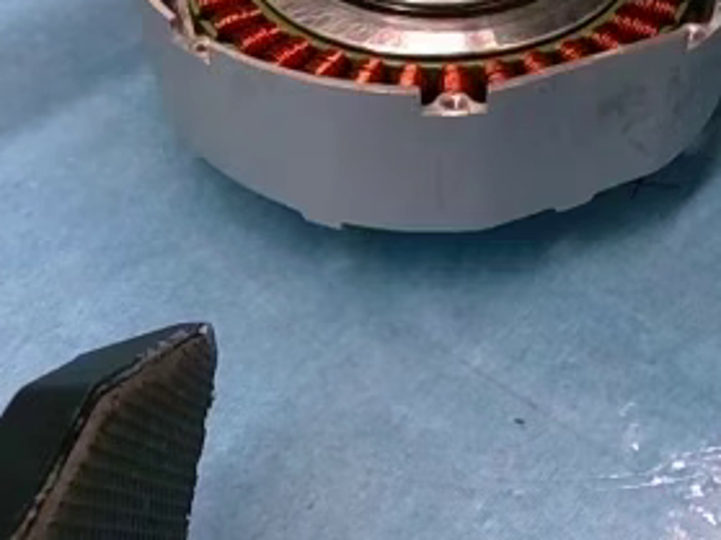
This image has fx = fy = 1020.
Could you estimate how far the motor housing at (448, 6) is from the camera? Roughly is fine. Tell me briefly. Answer: Approximately 139 mm.
how about the point at (598, 502), is it farther than 70 mm from the camera Answer: Yep.
The point at (78, 404) vs the point at (365, 435): is the first one farther from the camera? Answer: Nope.
